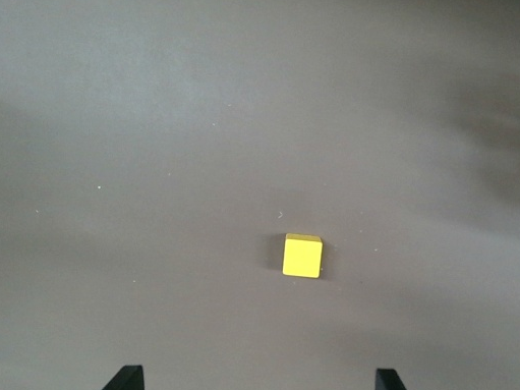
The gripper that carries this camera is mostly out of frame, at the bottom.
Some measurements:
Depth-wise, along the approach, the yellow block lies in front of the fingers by 36.8 cm.
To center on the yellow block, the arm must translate right.
